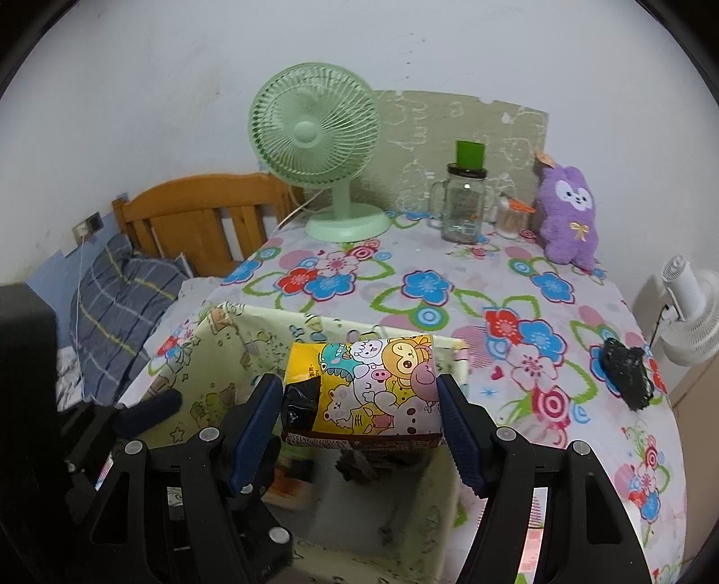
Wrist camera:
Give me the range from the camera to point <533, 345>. Depth: 0.283 m.
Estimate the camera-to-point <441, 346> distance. It's roughly 0.172 m from the lens.
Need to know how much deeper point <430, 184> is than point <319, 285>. 0.162 m more distance.
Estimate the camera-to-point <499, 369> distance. About 0.264 m.
